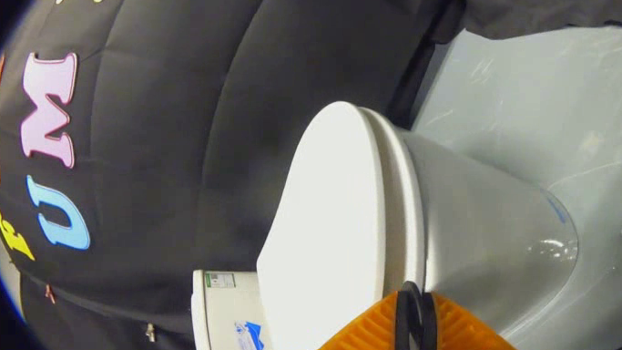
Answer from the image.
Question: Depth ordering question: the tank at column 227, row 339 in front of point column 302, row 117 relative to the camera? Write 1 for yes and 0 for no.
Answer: 1

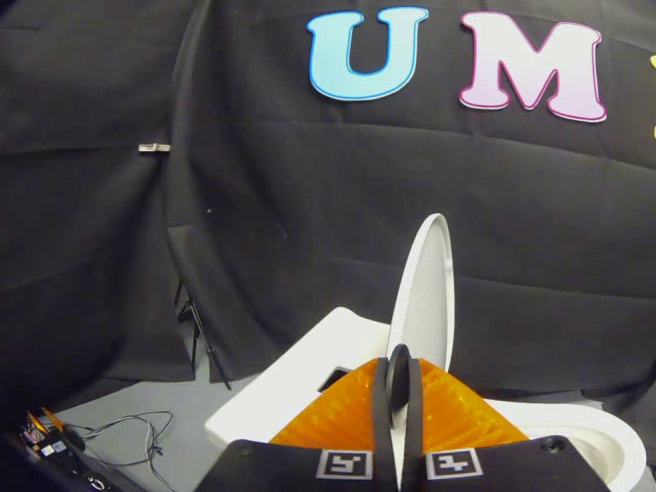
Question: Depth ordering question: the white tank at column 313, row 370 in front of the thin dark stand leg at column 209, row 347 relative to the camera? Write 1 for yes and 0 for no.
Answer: 1

